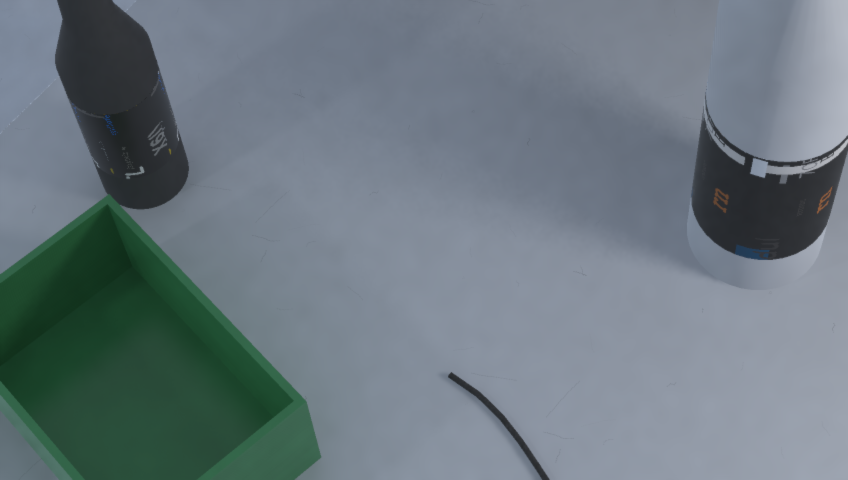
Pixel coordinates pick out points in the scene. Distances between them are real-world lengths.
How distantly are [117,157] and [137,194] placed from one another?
0.152ft

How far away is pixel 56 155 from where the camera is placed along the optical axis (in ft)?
4.08

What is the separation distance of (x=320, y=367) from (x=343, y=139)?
6.80 inches

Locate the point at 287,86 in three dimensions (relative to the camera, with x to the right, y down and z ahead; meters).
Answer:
(-0.095, -0.107, 1.263)

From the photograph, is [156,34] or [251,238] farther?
[156,34]

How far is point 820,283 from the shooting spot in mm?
1164

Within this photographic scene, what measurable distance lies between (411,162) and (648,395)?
23.1 cm

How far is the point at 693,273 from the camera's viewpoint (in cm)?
117.2

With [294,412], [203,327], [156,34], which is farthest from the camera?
[156,34]

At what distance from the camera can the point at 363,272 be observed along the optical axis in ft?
3.89

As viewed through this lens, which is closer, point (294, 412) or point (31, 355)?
point (294, 412)

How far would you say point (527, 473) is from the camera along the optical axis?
1110 millimetres

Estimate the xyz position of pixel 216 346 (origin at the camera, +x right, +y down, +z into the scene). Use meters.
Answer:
(-0.130, 0.067, 1.137)

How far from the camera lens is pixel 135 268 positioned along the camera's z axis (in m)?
1.19

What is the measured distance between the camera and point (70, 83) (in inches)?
43.38

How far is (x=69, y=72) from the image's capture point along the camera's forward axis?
109.7 centimetres

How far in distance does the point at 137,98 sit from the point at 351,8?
23.0cm

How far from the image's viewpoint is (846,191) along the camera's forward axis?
47.11 inches

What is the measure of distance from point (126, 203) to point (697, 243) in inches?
14.97

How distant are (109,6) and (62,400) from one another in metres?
0.26

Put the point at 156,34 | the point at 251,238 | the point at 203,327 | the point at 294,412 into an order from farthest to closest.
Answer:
the point at 156,34 → the point at 251,238 → the point at 203,327 → the point at 294,412

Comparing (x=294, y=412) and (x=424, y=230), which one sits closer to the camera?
(x=294, y=412)

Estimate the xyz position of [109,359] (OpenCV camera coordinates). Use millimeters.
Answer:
(-202, 77, 1161)
